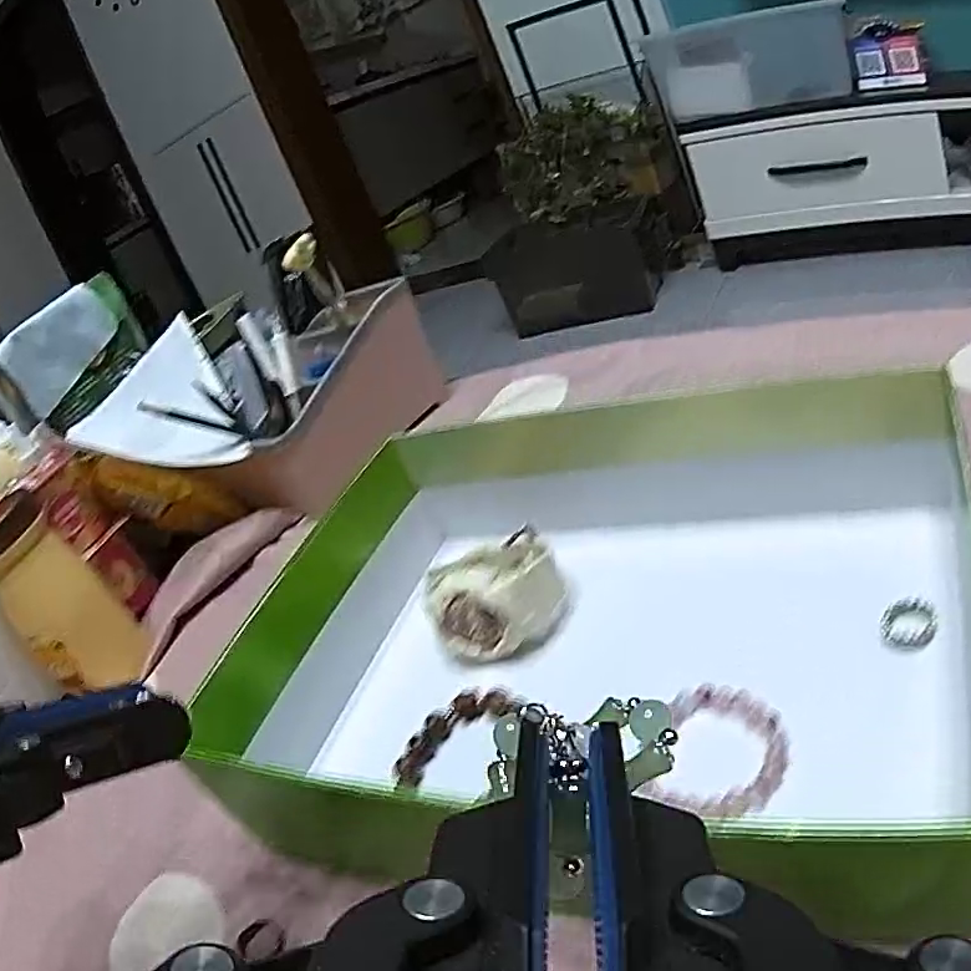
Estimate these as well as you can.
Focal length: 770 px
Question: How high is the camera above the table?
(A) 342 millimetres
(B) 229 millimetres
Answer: (B)

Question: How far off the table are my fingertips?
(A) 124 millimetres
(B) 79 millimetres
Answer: (A)

